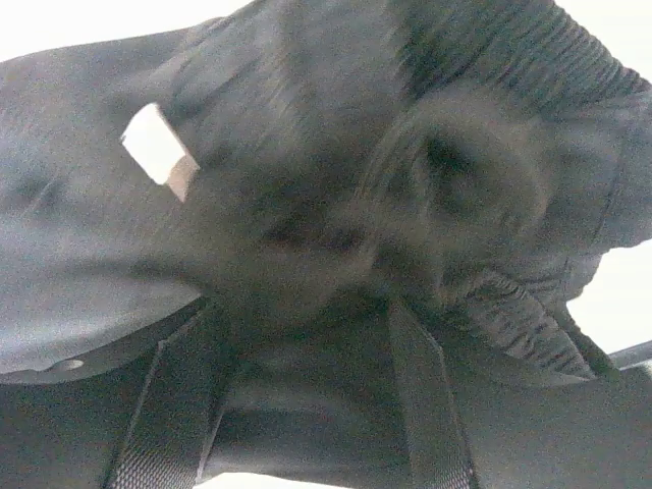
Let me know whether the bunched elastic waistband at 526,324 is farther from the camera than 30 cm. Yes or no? no
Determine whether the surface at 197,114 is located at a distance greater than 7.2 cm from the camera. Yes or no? yes
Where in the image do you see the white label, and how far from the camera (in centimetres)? 155,146, 10.9 cm
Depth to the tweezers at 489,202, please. not found
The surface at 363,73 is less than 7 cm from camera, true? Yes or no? no
